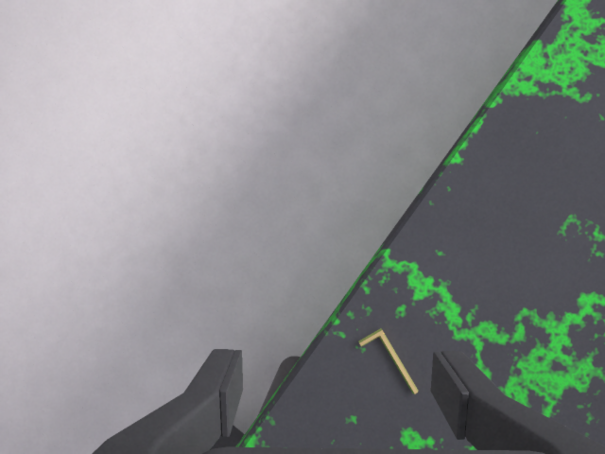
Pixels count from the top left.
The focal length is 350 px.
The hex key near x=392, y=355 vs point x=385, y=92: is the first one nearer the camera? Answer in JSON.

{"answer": true}

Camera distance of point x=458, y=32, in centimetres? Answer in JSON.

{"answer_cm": 96.5}

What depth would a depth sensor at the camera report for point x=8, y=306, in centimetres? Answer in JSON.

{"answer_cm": 100.4}

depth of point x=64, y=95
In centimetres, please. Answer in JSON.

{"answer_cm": 103.9}

